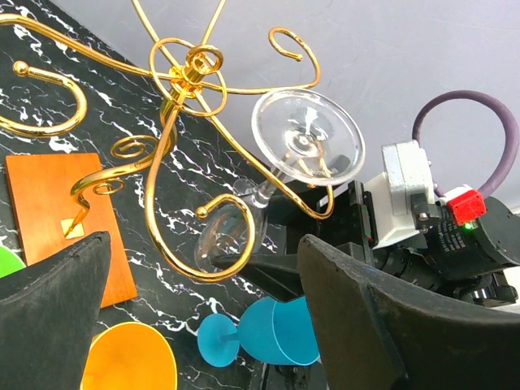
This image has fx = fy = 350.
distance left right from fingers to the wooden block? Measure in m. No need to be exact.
0.21 to the left
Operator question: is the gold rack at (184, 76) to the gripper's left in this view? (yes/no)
yes
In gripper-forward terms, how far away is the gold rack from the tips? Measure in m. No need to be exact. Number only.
0.11
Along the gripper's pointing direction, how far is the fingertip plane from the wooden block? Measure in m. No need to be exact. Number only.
0.23
